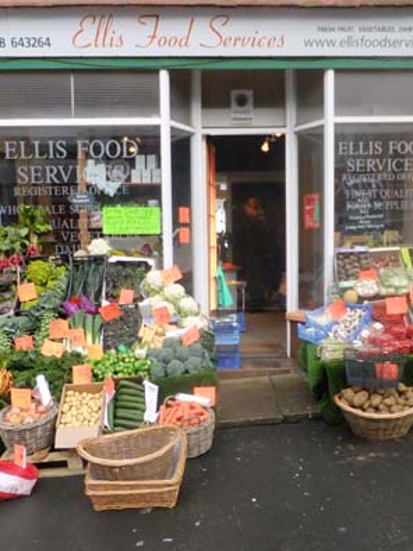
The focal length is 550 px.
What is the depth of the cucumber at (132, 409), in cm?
434.6
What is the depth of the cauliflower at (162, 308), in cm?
530.5
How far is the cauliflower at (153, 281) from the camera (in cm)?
554.3
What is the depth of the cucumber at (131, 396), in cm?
443.0
